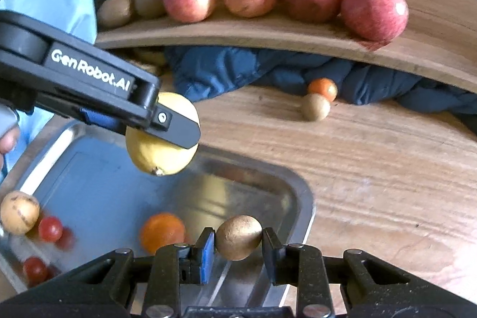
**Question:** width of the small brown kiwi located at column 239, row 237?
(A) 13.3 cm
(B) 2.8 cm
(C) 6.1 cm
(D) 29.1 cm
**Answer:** (B)

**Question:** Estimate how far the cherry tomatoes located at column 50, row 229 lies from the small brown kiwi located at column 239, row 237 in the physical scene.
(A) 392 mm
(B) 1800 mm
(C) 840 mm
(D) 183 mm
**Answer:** (D)

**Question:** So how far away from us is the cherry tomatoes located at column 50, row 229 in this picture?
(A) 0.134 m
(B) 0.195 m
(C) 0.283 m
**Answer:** (B)

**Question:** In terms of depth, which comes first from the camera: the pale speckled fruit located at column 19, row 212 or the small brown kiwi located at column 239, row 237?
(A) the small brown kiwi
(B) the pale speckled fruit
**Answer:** (A)

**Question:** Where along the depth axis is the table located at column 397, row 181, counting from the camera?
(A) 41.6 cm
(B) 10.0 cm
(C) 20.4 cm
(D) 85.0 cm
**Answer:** (C)

